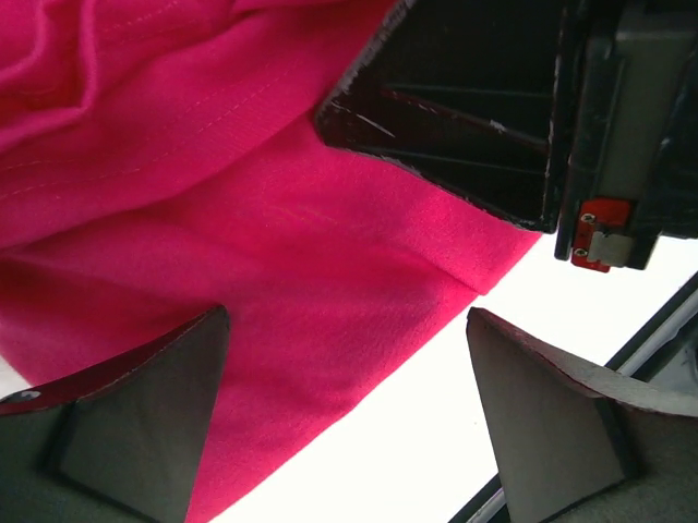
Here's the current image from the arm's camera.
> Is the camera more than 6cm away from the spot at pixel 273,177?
Yes
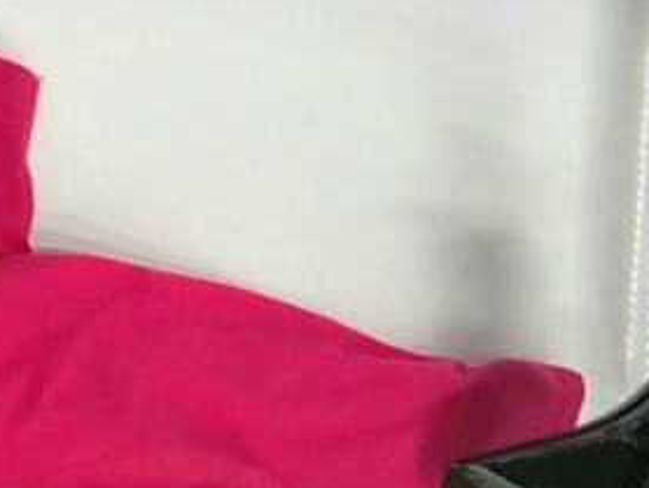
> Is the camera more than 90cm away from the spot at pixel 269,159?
No
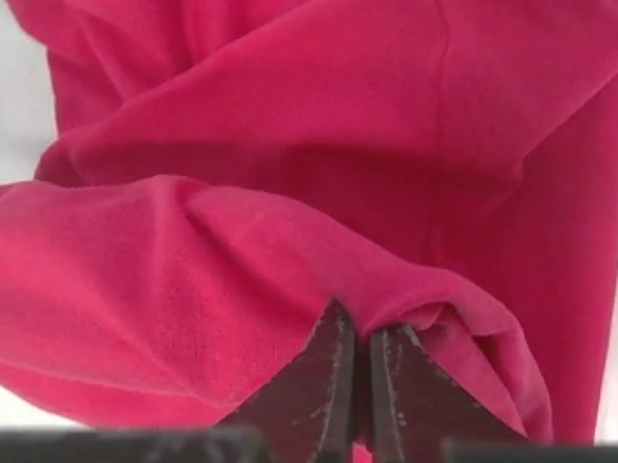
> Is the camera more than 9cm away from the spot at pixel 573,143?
Yes
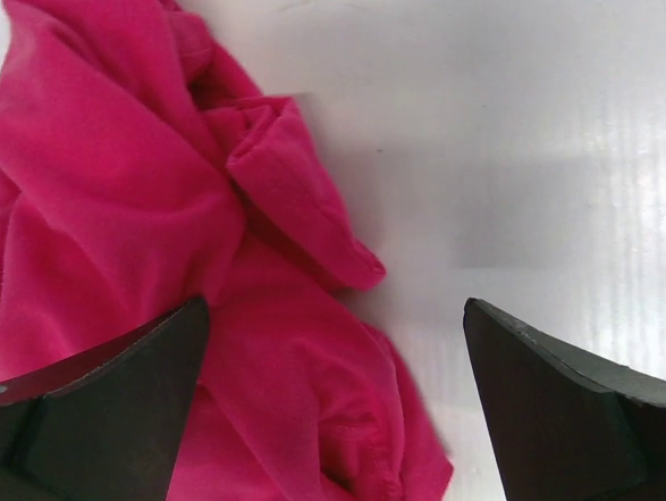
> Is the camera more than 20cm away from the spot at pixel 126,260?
No
